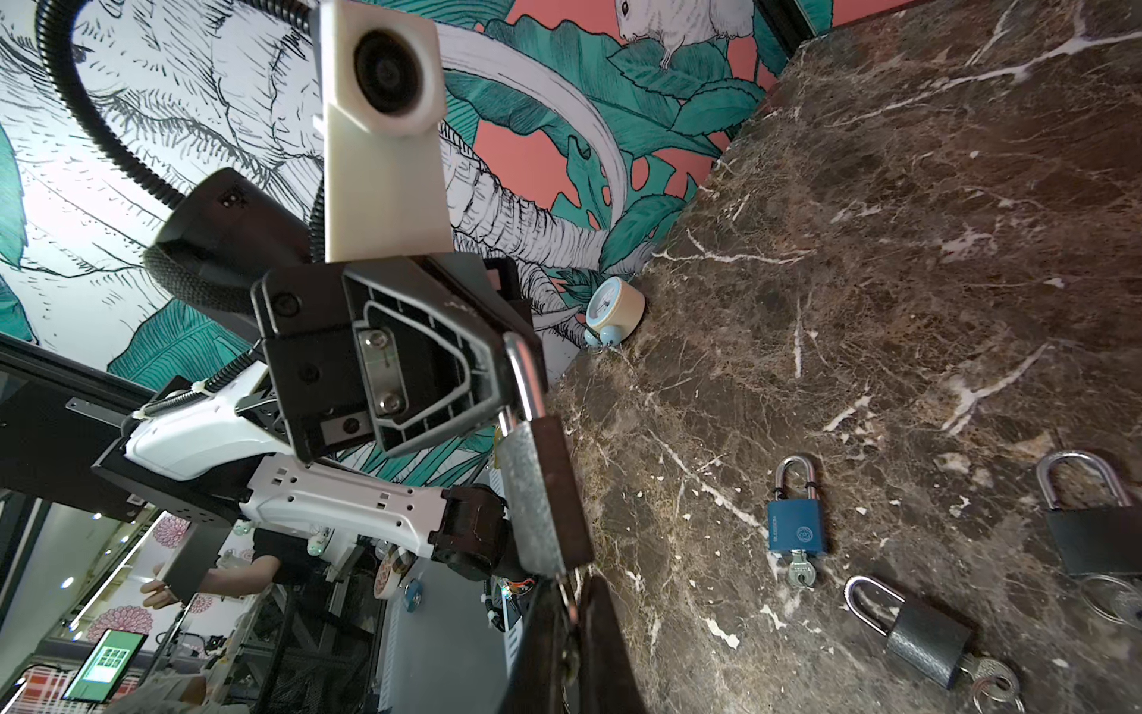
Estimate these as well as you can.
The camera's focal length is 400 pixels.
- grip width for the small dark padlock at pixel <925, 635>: 32 mm
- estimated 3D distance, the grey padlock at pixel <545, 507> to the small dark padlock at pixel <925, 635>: 264 mm
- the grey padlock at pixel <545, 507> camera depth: 82 mm
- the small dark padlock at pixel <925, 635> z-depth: 216 mm
